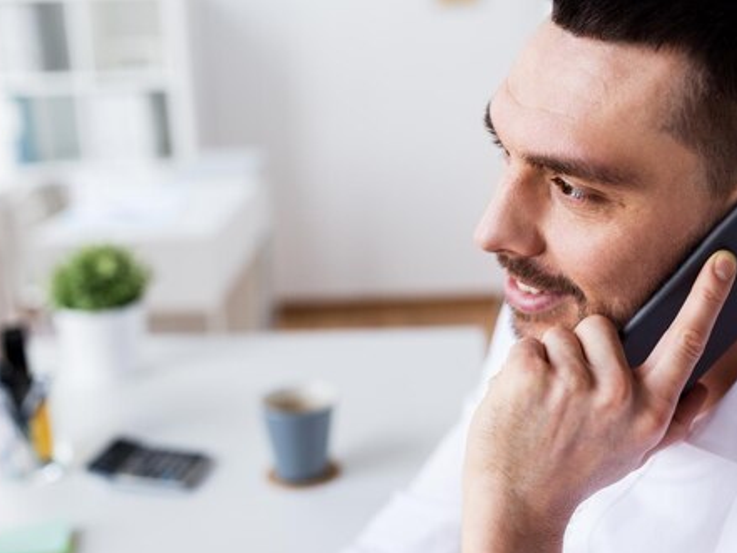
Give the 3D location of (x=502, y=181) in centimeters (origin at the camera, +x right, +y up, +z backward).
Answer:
(13, 9, -88)

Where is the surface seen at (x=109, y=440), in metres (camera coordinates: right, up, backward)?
(-0.40, -0.25, -1.40)

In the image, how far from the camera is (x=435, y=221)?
4.04m

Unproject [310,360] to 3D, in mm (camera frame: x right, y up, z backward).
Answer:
(-107, -154, -1665)

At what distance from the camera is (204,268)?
2.52 metres

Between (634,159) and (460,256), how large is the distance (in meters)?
3.31

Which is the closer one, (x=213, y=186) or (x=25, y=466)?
(x=25, y=466)

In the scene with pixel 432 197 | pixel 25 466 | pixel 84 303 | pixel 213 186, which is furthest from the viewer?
pixel 432 197

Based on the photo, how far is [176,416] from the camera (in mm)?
1465

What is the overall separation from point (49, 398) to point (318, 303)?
2861mm

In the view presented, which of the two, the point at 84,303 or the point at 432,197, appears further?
the point at 432,197

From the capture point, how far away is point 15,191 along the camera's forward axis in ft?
8.50

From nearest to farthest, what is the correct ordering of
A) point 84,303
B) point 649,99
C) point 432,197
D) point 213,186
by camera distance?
point 649,99 < point 84,303 < point 213,186 < point 432,197

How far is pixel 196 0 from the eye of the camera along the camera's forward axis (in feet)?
12.3

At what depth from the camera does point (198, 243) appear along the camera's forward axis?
2509mm

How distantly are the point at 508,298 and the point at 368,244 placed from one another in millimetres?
3196

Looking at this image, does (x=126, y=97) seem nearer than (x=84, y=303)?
No

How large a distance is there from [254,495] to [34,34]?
2749 mm

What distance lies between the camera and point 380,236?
13.4ft

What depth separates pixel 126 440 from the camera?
1378 mm

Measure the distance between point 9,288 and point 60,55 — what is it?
1.40 metres

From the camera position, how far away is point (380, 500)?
1.21 meters

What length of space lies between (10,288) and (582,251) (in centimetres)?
196
